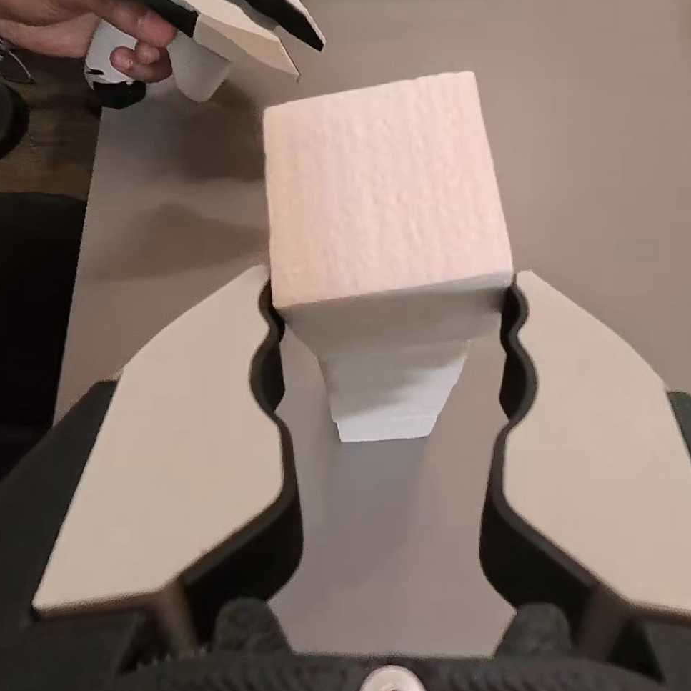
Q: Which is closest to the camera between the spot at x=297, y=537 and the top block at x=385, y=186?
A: The spot at x=297, y=537
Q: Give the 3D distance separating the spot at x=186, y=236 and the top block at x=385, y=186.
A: Around 267 mm
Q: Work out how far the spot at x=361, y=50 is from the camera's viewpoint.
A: Around 411 mm
